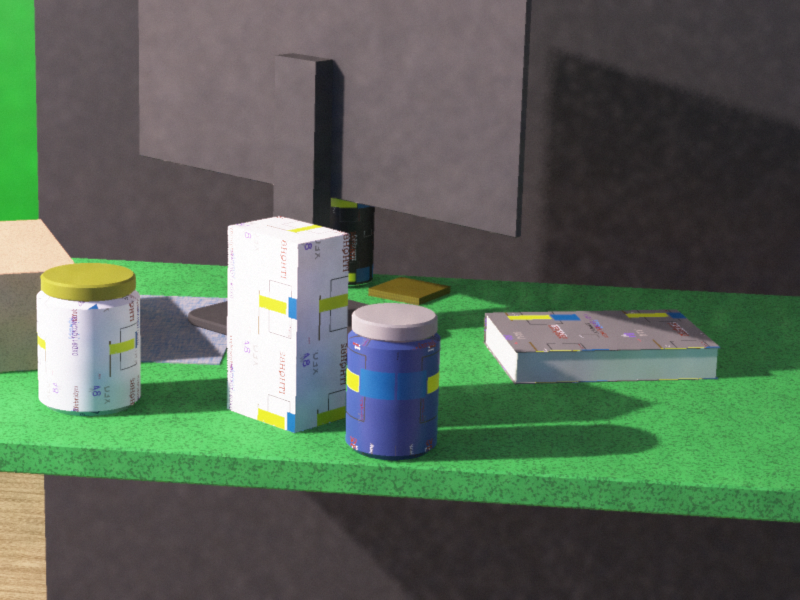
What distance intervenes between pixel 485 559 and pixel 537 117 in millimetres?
586

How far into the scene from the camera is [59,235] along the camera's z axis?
244.2 centimetres

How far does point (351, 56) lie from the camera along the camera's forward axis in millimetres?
1857

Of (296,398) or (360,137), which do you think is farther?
(360,137)

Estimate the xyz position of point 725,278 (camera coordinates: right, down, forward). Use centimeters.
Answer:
(40.3, -2.7, 237.0)

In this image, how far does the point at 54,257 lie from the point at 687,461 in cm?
63.7

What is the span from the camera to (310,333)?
1.640 meters

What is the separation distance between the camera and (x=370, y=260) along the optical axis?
2.134 metres

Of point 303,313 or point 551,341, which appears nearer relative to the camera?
point 303,313

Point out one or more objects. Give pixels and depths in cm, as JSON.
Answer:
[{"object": "monitor", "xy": [343, 105], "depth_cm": 187.6}, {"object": "tile", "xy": [409, 291], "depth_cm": 209.2}]

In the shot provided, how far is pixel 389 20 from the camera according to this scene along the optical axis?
71.53 inches

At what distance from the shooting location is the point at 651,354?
1.823m

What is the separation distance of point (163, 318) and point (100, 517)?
633 millimetres

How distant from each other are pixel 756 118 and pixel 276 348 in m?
0.895

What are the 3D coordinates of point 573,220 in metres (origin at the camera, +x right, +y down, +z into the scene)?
(0.215, -0.098, 2.370)

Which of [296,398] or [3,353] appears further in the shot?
[3,353]

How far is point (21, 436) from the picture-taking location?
5.329ft

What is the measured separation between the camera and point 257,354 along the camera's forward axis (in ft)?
5.469
